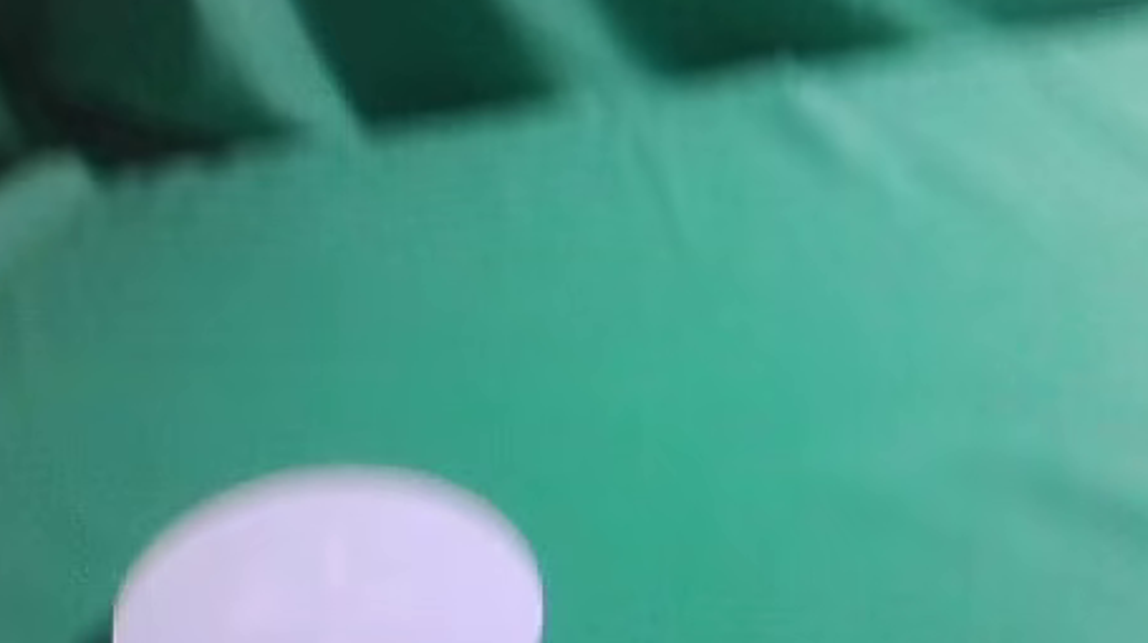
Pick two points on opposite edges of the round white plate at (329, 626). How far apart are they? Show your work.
Physical size ≈ 11.9 cm
Edge pixels: (114, 629), (541, 629)
Size in pixels = 541 − 114 = 427 px
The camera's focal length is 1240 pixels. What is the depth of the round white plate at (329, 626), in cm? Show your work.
Depth = focal length × physical size / size in pixels = 1240 × 11.9 / 427 = 34.6 cm
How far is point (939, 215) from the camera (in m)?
0.55
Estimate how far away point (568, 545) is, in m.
0.39
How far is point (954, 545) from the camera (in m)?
0.37
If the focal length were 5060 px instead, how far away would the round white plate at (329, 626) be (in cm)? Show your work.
Depth = focal length × physical size / size in pixels = 5060 × 11.9 / 427 = 141.0 cm
